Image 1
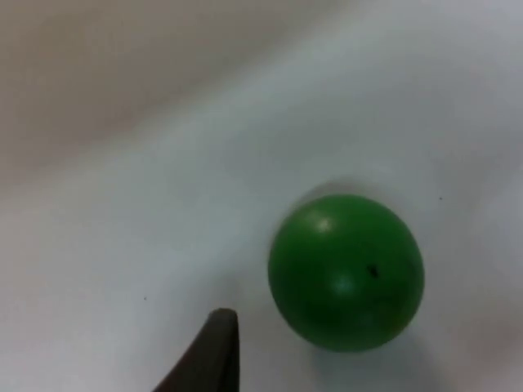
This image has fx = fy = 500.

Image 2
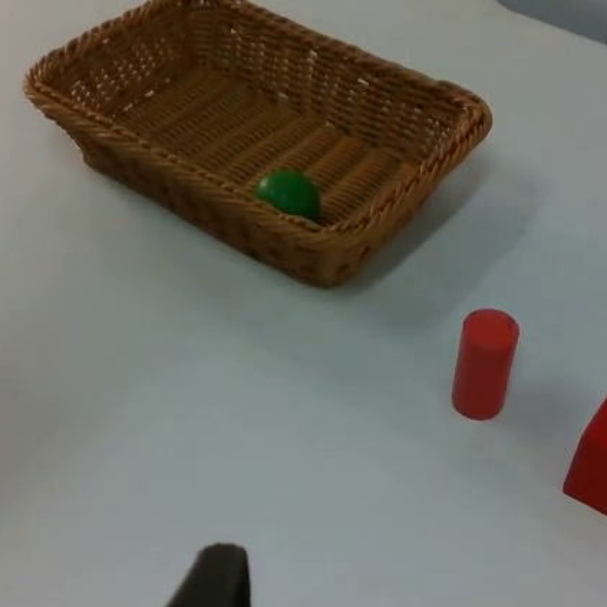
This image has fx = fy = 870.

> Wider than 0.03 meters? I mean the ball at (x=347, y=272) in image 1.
Yes.
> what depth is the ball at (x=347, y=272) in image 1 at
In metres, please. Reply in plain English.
The distance from the camera to the ball at (x=347, y=272) in image 1 comes out to 0.123 meters.
